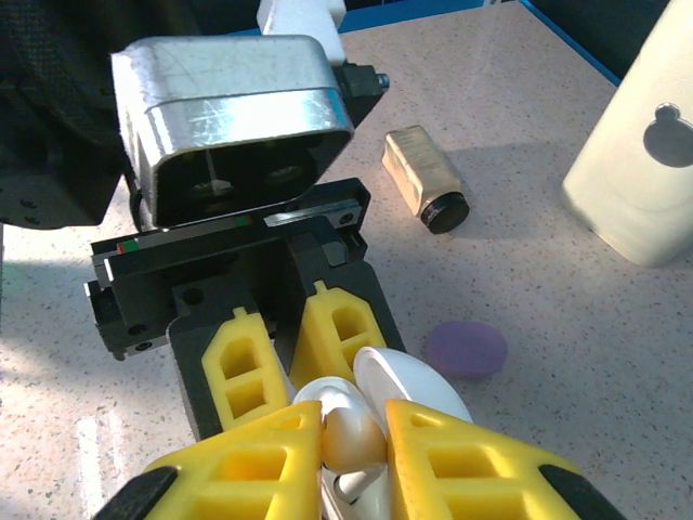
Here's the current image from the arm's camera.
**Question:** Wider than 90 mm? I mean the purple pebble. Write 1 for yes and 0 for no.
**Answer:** 0

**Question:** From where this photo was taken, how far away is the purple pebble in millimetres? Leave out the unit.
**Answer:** 315

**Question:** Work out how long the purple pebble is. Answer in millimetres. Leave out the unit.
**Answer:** 60

